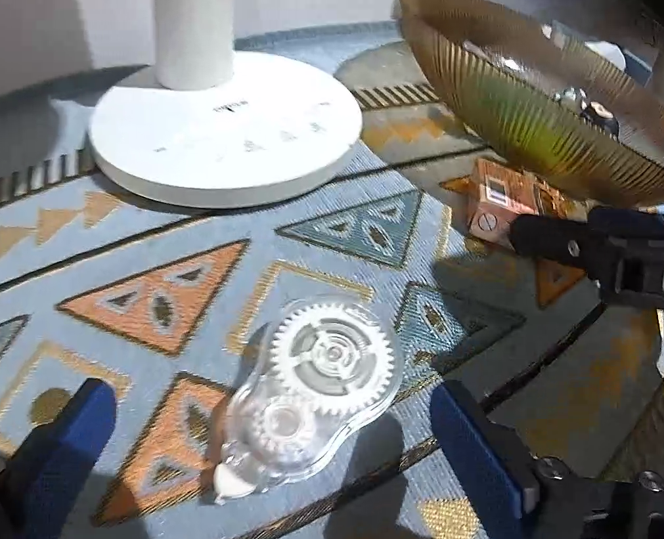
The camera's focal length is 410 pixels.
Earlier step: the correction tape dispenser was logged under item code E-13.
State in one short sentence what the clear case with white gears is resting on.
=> The clear case with white gears is resting on a patterned cloth.
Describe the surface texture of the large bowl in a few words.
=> Ribbed, with fluted ridges
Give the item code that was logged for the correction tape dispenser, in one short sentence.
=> The correction tape dispenser was logged under item code E-13.
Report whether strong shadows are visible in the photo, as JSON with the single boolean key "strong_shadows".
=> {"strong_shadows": true}
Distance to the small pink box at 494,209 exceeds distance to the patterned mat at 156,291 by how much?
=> Around 0.04 m, I think.
